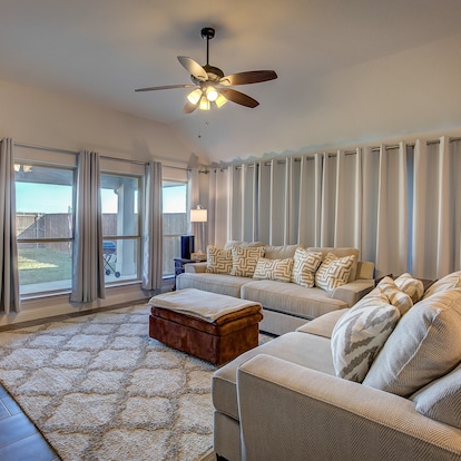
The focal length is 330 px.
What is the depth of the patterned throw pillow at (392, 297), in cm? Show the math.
Opposite edges: (377, 283), (411, 307)
True size ≈ 21.9 cm
Apparent size = √((411 − 377)² + (307 − 283)²) = 42 px
Distance from the camera = focal length × true size ÷ apparent size = 330 × 21.9 ÷ 42 = 172.1 cm
